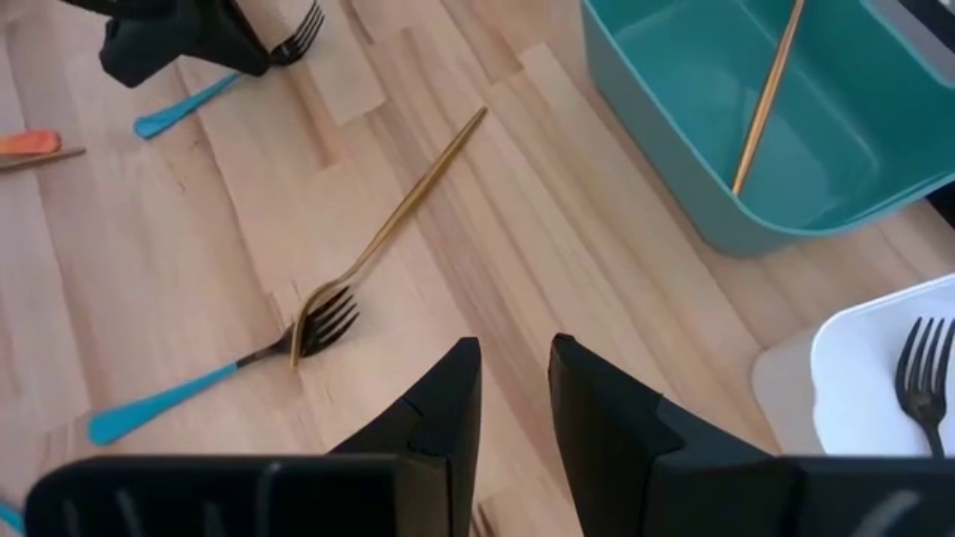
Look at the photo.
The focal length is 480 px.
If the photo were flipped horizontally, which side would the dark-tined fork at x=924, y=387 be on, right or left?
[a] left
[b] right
a
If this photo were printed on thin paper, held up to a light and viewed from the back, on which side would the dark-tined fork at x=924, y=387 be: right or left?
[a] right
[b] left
b
